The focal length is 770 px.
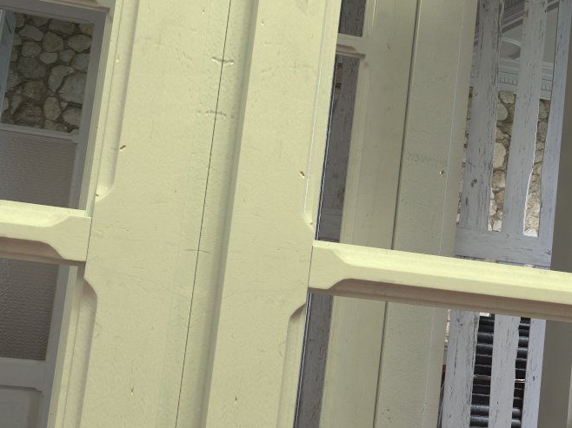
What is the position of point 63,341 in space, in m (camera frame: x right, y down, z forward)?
(-0.40, 0.23, 1.37)

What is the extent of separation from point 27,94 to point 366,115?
1.72m

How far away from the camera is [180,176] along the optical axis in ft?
1.85

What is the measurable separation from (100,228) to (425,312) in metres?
1.07

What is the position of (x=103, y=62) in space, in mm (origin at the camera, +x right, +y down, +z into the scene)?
(-336, -279, 1396)

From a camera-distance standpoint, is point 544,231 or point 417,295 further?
point 544,231

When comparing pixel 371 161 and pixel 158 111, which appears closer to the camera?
pixel 158 111

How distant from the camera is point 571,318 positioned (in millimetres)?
659

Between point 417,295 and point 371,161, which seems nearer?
point 417,295

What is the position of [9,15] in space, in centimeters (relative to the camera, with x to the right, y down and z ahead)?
(-103, -74, 279)

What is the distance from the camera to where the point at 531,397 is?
10.9 feet

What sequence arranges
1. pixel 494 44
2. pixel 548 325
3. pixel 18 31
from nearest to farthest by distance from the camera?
pixel 18 31 < pixel 548 325 < pixel 494 44

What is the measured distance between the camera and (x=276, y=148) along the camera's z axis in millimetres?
583

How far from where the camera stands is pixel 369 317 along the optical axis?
1508 millimetres

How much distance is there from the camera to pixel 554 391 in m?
2.96

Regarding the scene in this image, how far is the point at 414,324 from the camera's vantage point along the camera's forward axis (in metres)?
1.52

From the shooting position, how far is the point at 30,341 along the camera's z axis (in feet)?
9.15

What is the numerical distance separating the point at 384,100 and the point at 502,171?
526 centimetres

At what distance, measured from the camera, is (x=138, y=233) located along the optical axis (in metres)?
0.55

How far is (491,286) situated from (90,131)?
3.12 feet

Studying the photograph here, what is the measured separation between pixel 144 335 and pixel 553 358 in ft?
8.90

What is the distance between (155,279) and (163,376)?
79 millimetres

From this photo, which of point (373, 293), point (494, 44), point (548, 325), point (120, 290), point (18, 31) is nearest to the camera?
point (120, 290)
